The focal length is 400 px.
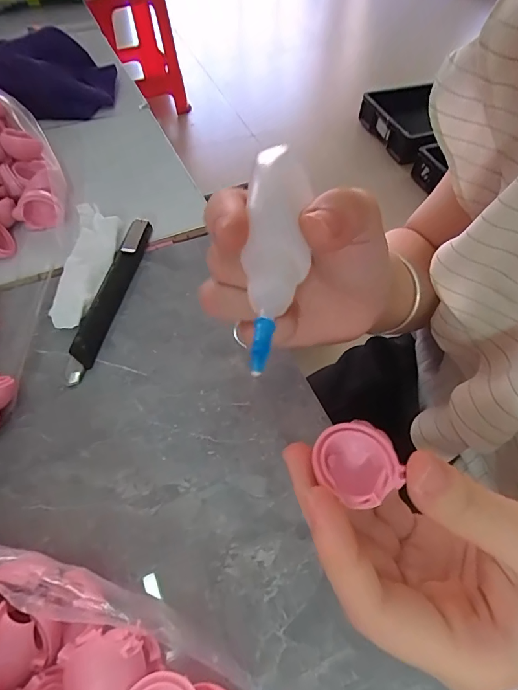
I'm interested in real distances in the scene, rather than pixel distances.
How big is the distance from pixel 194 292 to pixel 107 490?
13.7 cm

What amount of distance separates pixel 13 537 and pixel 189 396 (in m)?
0.107

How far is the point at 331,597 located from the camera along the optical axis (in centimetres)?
18.3

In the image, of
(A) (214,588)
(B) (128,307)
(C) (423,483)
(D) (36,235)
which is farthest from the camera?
(D) (36,235)

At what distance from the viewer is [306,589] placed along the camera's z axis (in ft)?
0.605

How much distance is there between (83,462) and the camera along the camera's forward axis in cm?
21.3

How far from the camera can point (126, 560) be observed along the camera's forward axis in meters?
0.188

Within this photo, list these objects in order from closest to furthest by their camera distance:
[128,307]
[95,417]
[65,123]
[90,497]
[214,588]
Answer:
[214,588] < [90,497] < [95,417] < [128,307] < [65,123]

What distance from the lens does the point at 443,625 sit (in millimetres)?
123

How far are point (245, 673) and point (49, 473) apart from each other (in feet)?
0.432

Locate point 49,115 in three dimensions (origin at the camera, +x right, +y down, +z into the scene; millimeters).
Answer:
(-199, -218, 381)

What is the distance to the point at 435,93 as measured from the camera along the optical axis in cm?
25.7

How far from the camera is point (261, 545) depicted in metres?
0.194

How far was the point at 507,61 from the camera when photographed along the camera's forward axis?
219 millimetres

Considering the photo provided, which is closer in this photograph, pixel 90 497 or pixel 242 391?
pixel 90 497

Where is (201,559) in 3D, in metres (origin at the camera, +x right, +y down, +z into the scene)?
(-0.027, 0.102, 0.189)

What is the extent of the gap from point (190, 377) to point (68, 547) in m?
0.105

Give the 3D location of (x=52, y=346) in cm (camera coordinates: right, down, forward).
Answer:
(-12.9, 0.1, 25.0)

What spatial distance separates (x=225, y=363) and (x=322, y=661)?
0.154 metres

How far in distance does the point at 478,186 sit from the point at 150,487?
0.282m

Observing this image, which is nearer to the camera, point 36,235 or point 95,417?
point 95,417

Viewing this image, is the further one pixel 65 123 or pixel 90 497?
pixel 65 123

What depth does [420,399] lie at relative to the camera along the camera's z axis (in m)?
0.387
